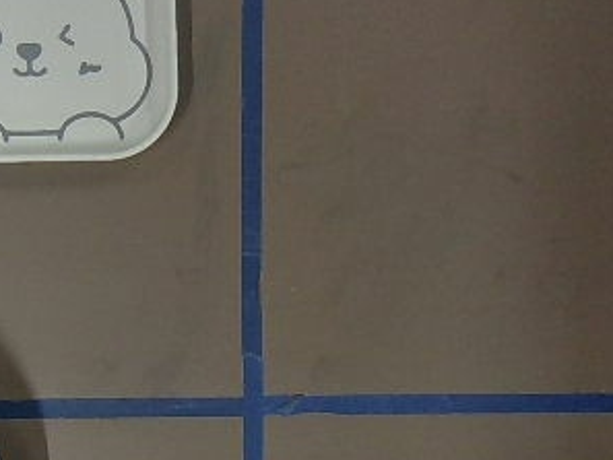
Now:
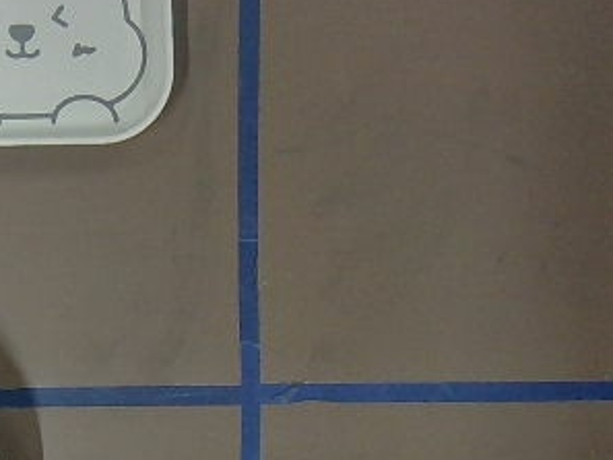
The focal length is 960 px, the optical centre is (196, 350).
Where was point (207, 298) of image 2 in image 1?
[211, 311]
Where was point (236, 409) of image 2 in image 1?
[238, 420]
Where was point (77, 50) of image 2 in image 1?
[83, 68]
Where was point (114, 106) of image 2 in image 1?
[120, 123]
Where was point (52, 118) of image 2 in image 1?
[59, 135]
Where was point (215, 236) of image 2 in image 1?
[219, 250]
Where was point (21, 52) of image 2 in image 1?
[28, 70]
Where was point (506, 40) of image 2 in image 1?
[505, 58]
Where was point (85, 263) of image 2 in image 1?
[91, 276]
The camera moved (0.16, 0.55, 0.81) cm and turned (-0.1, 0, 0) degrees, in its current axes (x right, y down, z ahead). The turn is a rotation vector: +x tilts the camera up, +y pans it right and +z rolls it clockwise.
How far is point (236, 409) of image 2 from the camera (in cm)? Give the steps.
In image 1: (238, 420)
Lens distortion: small
Without the rotation = (238, 420) rotated by (0.1, 0, 0) degrees = (238, 418)
Parallax in y = 418 - 409 = 9 px, too small to triangulate
Estimated depth: about 47.9 cm
